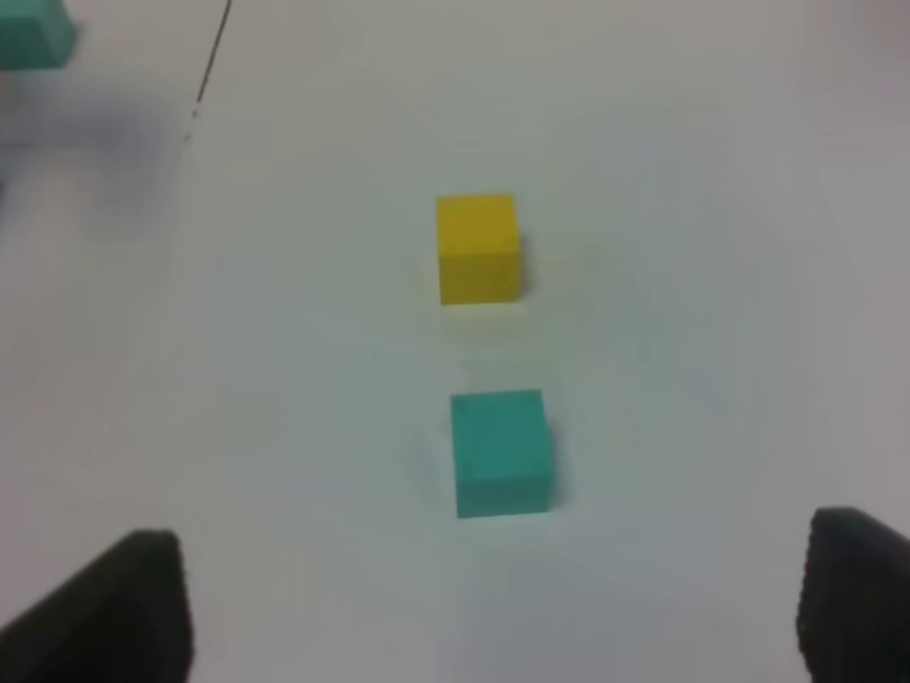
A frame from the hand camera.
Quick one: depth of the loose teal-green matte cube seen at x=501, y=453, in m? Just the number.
0.347
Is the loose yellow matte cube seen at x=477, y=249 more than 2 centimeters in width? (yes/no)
yes
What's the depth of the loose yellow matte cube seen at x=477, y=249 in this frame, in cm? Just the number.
40.8
